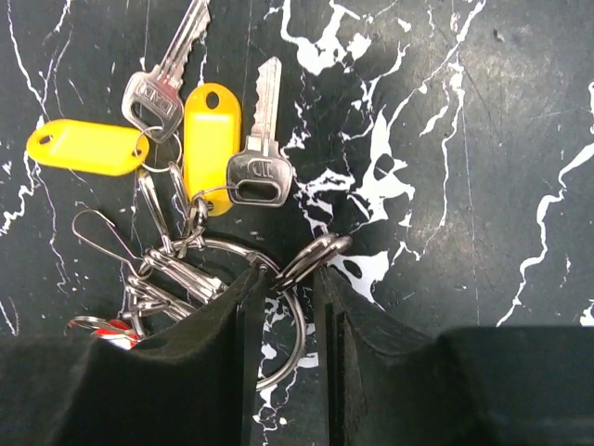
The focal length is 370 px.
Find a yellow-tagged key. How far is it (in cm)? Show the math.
Pixel: (91, 148)
Edges: (29, 138), (146, 155)
Apparent span = √((146 − 29)² + (155 − 138)²) = 118 px
Physical span ≈ 4.6 cm
Distance from the camera = focal length × physical span / apparent span = 370 × 4.6 / 118 = 14.4 cm
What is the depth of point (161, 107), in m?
0.139
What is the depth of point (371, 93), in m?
0.125
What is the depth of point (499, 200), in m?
0.130
